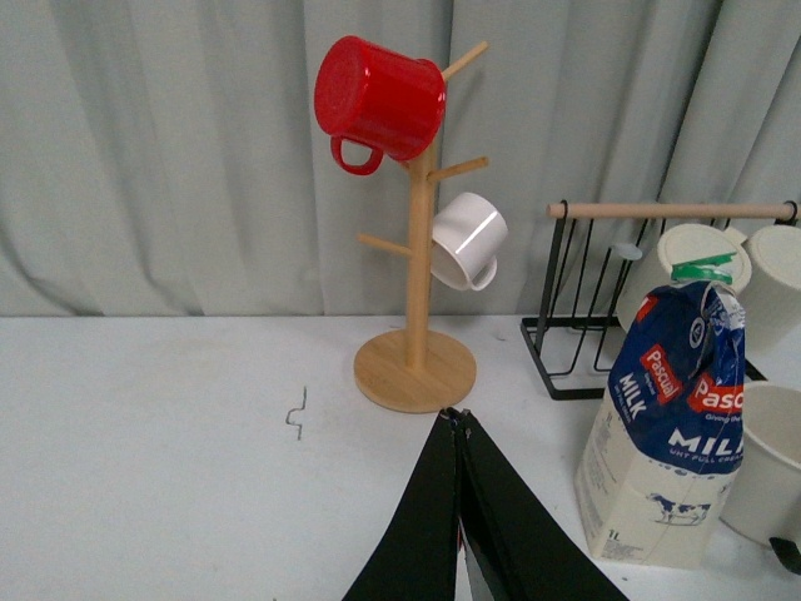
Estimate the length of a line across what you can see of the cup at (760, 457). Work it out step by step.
True size ~ 11.7 cm
Opposite edges: (760, 382), (760, 544)
Size in the image = 544 - 382 = 162 px
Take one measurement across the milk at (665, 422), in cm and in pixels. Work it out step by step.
True size ~ 9.0 cm
Opposite edges: (604, 402), (744, 448)
Size in the image = sqrt((744 - 604)**2 + (448 - 402)**2) = 147 px
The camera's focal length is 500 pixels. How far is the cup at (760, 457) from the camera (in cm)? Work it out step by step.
Depth = focal length * true size / size in the image = 500 * 11.7 / 162 = 36.1 cm
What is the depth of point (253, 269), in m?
0.554
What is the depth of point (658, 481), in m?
0.288
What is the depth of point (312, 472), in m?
0.411
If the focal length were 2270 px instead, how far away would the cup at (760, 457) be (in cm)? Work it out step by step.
Depth = focal length * true size / size in the image = 2270 * 11.7 / 162 = 163.9 cm
